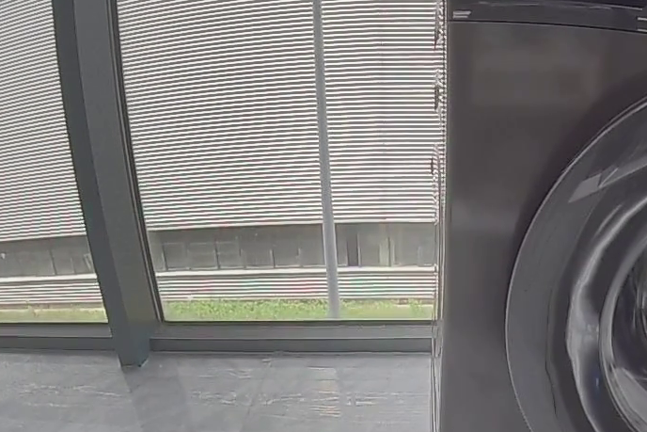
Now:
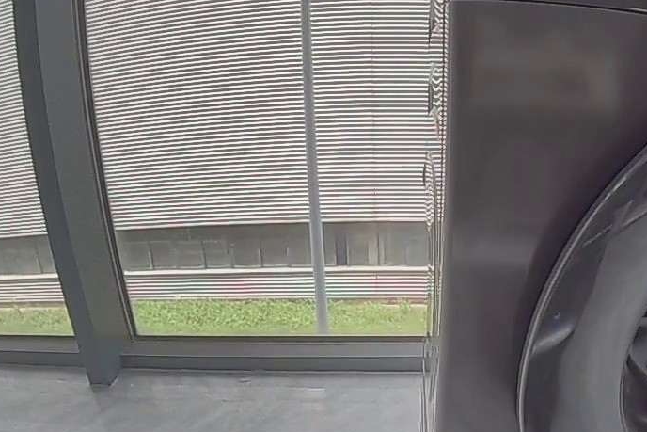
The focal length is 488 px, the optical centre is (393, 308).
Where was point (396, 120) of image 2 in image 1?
[404, 119]
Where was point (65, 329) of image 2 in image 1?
[97, 316]
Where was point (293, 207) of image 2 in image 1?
[306, 205]
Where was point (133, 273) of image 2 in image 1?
[157, 269]
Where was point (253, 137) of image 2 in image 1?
[272, 135]
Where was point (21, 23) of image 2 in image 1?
[56, 29]
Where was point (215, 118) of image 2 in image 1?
[237, 117]
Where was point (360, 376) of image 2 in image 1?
[372, 355]
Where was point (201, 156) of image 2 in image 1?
[224, 152]
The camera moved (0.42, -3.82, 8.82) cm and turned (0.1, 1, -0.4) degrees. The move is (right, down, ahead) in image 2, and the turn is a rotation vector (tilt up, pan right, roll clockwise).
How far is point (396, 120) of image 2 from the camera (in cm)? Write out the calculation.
Match in image 1: (404, 119)
Lens distortion: too large to triangulate
Depth ≈ 102.0 cm
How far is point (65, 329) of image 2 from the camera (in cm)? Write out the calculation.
Match in image 1: (97, 316)
Lens distortion: too large to triangulate
Depth ≈ 123.8 cm
